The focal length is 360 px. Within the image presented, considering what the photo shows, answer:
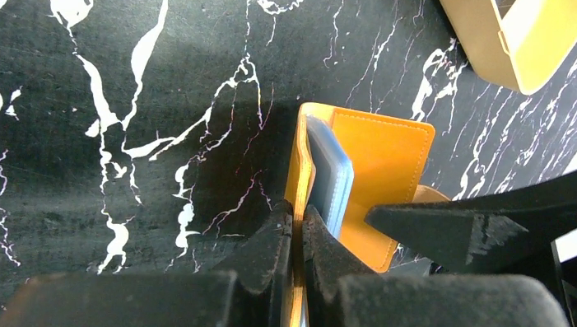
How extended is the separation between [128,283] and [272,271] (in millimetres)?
44

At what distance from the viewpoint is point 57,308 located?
1.25 inches

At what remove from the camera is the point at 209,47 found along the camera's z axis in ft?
0.509

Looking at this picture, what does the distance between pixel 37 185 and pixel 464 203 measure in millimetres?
194

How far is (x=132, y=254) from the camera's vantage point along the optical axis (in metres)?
0.184

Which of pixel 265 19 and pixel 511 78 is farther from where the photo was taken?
pixel 511 78

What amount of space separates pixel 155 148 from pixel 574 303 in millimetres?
197

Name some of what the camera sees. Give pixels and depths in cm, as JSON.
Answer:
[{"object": "card holder", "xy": [383, 161], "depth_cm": 19.9}]

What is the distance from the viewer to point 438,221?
0.183m

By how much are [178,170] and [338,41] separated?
108 millimetres

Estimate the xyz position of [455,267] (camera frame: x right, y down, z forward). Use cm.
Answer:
(9.5, 5.9, 19.7)

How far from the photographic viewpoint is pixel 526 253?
0.177 metres

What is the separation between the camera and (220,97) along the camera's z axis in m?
0.170

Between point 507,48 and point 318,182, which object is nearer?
point 318,182

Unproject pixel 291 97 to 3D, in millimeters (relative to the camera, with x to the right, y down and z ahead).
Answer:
(2, -36, 193)

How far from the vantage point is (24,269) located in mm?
156

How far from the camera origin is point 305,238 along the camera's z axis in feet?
0.326

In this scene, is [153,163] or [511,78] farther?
[511,78]
